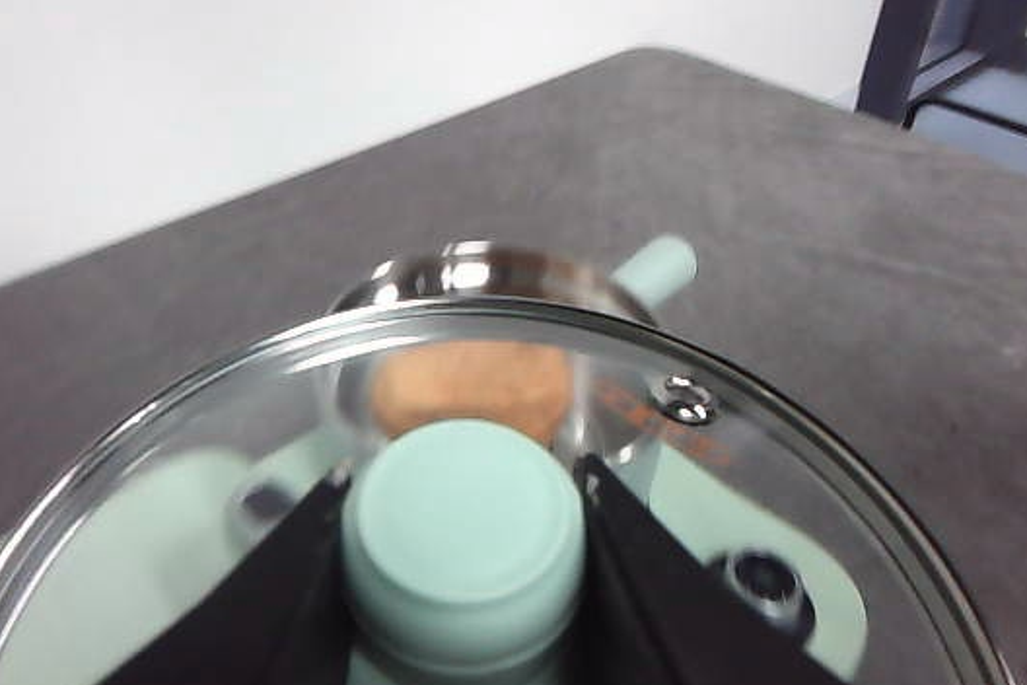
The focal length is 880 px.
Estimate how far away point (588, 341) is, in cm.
18.8
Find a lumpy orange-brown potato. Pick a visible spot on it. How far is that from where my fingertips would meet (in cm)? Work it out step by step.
Where the fingertips would meet: pixel (471, 491), depth ≈ 12.3 cm
Lumpy orange-brown potato: pixel (512, 384), depth ≈ 18.7 cm
Forward = object depth − fingertip depth = 18.7 − 12.3 = 6.4 cm
Right of the fingertips ≈ 0.9 cm
Down from the fingertips ≈ -0.7 cm
Distance = √(forward² + right² + down²) = √(6.4² + 0.9² + (-0.7)²) = 6.5 cm
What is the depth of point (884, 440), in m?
0.537
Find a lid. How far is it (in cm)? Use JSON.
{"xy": [757, 491], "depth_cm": 16.8}
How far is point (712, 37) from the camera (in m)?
1.146
